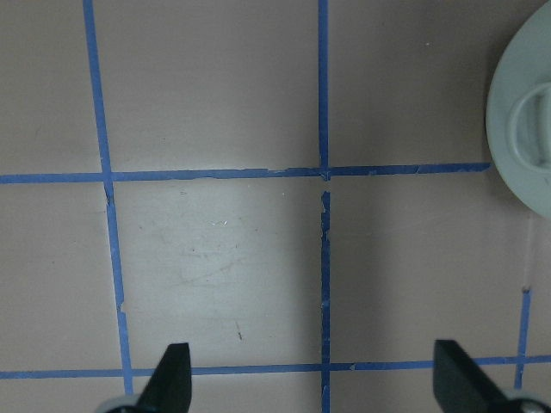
- Give the depth of the spot at pixel column 67, row 181 relative to the camera. Report lengths in cm. Answer in JSON.
- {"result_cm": 44.1}
- The spot at pixel column 67, row 181 from the spot at pixel column 284, row 297, distance? Report lengths in cm. Answer in JSON.
- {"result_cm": 27.7}
- Between the spot at pixel column 216, row 108 and the spot at pixel column 3, row 139, what's the distance? Report lengths in cm. Answer in JSON.
- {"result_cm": 23.5}
- Give me the depth of the spot at pixel column 393, row 382. Report lengths in cm. Answer in JSON.
- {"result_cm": 49.2}
- Where along the depth axis is the spot at pixel column 406, row 224, counting from the camera? Report lengths in cm. Answer in JSON.
- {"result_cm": 45.4}
- Need depth of the spot at pixel column 508, row 301 from the camera. Report lengths in cm. Answer in JSON.
- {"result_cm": 47.3}
- For this image, determine the depth of the spot at pixel column 216, row 108. Report lengths in cm. Answer in JSON.
- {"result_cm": 42.8}
